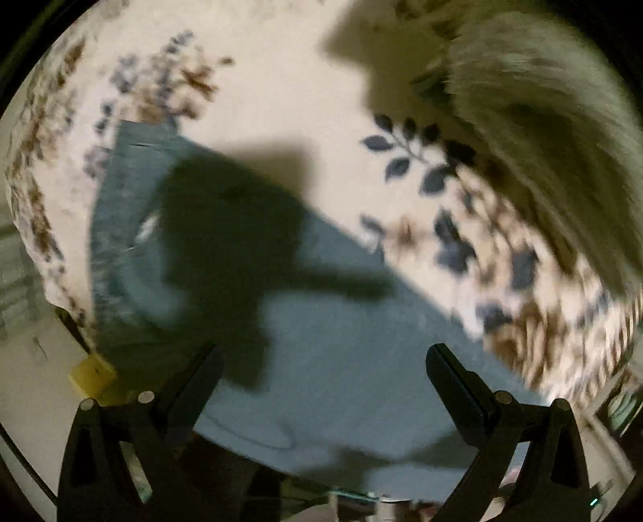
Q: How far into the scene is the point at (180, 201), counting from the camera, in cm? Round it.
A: 14 cm.
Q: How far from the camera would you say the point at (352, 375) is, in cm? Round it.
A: 16 cm.
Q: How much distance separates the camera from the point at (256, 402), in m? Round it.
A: 0.18 m.
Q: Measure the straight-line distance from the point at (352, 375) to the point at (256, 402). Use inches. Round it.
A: 3 in.
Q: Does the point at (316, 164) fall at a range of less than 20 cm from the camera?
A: Yes.
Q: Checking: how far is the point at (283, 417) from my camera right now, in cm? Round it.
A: 18 cm.
